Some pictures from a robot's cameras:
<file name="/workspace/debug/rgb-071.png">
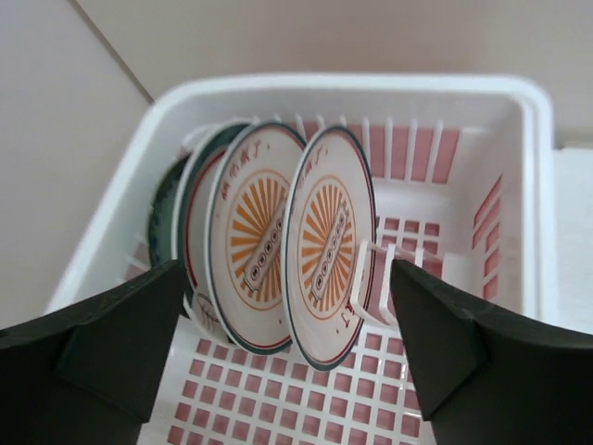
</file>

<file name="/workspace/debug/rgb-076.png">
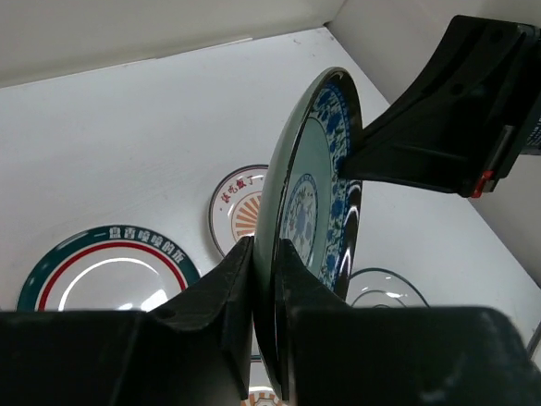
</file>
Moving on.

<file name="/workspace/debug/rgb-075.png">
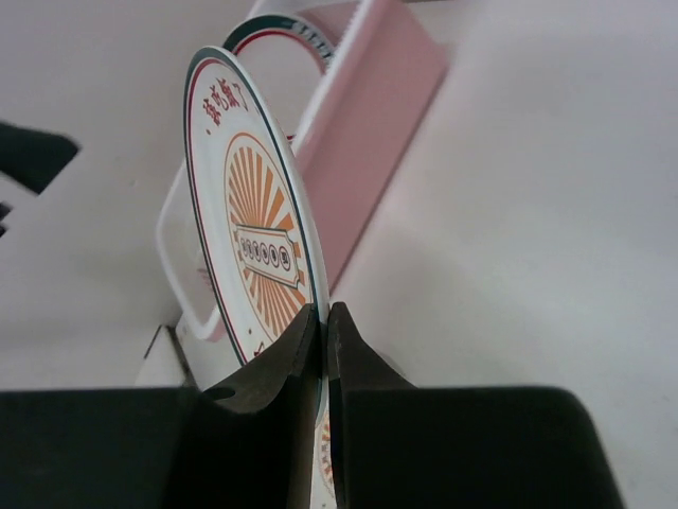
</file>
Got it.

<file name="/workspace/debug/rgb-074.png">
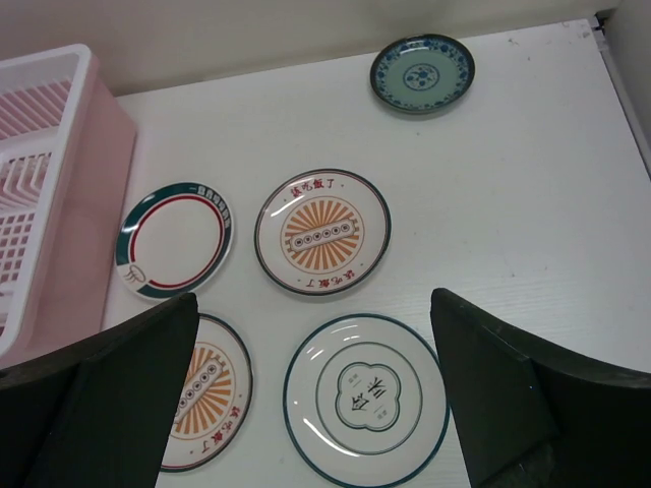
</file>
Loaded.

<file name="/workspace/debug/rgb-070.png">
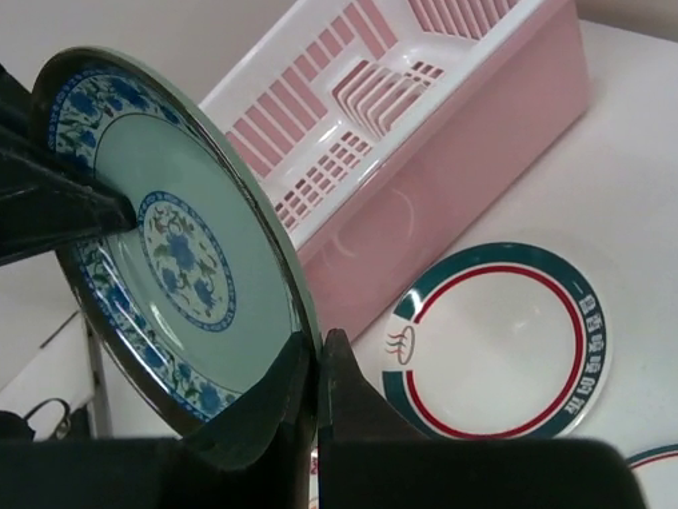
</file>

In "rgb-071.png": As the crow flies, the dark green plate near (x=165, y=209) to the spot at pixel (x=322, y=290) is 12.7 cm.
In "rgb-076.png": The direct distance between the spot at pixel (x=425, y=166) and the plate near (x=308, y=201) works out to 8.9 cm.
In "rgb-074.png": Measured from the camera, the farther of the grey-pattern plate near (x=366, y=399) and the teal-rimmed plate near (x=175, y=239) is the teal-rimmed plate.
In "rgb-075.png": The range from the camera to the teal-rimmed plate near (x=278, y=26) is 53.5 cm.
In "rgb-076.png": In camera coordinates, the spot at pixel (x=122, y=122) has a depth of 48.2 cm.
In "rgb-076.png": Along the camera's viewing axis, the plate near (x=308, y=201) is 19.2 cm out.
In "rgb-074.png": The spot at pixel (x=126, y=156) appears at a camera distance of 62.3 cm.
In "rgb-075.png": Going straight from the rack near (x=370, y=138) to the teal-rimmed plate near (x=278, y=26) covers 21.8 cm.
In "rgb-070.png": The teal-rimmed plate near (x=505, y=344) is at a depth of 40.0 cm.
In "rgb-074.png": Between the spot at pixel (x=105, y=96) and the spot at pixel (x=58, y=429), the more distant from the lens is the spot at pixel (x=105, y=96).
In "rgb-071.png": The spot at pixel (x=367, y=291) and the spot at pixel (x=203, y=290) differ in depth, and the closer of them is the spot at pixel (x=203, y=290).
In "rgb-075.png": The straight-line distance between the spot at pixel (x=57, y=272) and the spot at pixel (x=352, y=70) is 67.3 cm.
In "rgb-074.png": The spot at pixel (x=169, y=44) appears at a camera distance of 62.9 cm.
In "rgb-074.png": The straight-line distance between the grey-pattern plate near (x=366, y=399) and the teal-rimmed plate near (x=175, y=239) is 34.1 cm.
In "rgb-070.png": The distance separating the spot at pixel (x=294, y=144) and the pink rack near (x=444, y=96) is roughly 32.0 cm.
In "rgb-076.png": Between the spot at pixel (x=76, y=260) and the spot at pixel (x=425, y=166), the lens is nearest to the spot at pixel (x=425, y=166).
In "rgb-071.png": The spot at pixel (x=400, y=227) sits 36.9 cm from the camera.
